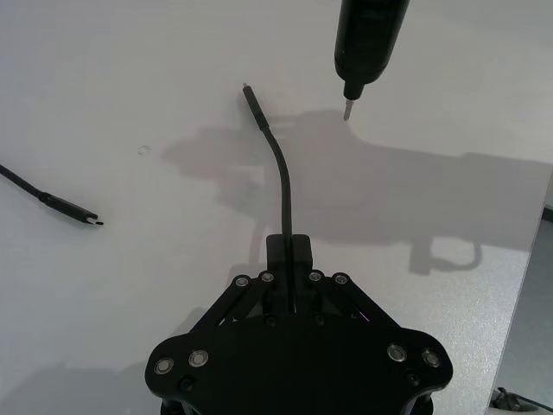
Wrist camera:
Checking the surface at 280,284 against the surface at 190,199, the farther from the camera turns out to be the surface at 190,199.
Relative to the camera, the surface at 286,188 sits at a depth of 204 millimetres.
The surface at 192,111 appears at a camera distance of 238 millimetres.
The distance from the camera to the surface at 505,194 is 229 millimetres.
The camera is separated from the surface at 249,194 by 204 millimetres.
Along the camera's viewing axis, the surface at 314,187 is 213 millimetres out.
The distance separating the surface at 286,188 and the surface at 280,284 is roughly 72 millimetres.
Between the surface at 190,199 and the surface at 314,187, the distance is 75 millimetres.
